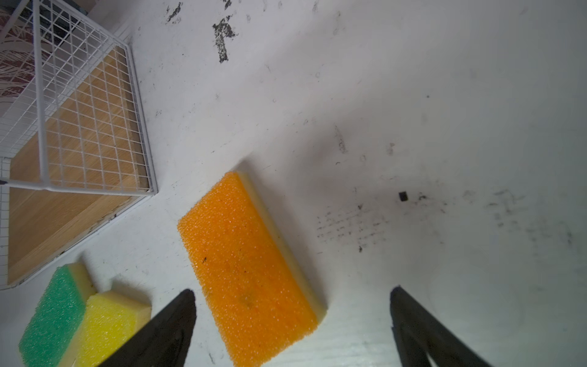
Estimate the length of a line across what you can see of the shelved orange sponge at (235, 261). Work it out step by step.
Physical size ≈ 11.4 cm
Edges: (200, 201), (286, 347)
Apparent size = √((286 - 200)² + (347 - 201)²) = 169 px
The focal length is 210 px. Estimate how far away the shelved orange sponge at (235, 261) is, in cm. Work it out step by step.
Depth = focal length × physical size / apparent size = 210 × 11.4 / 169 = 14.2 cm
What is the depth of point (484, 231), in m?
0.113
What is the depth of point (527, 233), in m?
0.107
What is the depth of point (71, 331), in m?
0.213
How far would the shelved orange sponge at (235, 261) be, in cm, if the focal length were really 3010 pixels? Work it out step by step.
Depth = focal length × physical size / apparent size = 3010 × 11.4 / 169 = 203.0 cm
